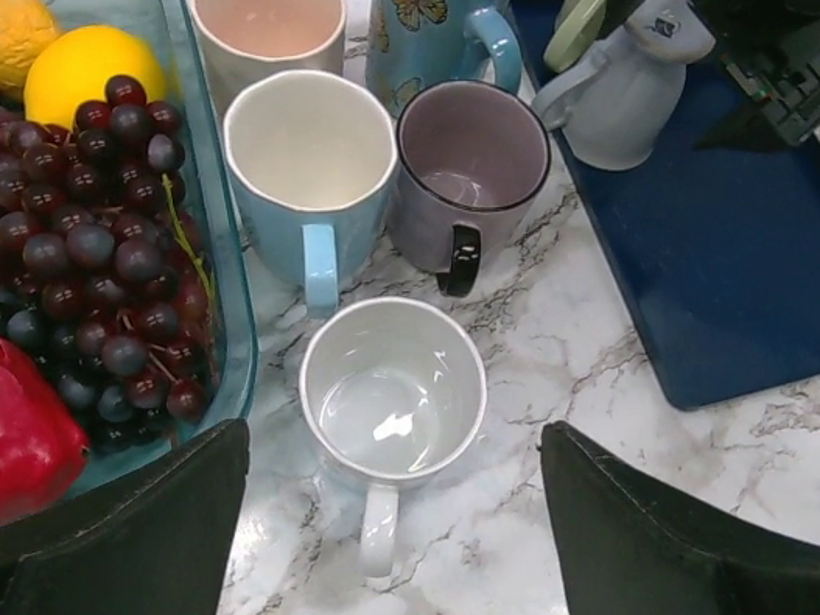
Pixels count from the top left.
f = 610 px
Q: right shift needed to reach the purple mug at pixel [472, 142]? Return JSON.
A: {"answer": true}
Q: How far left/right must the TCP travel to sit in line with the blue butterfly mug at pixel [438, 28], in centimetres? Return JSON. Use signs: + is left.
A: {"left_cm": -1.7}
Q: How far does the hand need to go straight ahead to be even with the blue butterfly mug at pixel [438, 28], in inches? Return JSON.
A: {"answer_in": 11.7}
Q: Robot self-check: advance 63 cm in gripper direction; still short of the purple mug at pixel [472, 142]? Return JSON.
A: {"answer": false}
